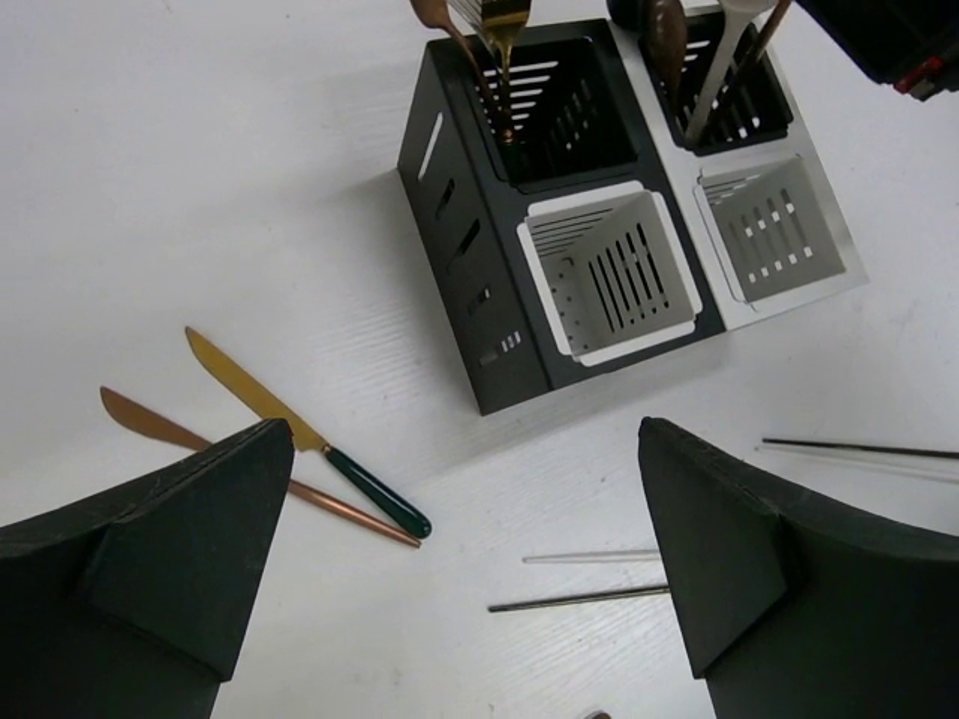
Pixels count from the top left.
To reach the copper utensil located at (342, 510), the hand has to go left.
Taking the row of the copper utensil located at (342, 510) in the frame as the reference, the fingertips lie above it.
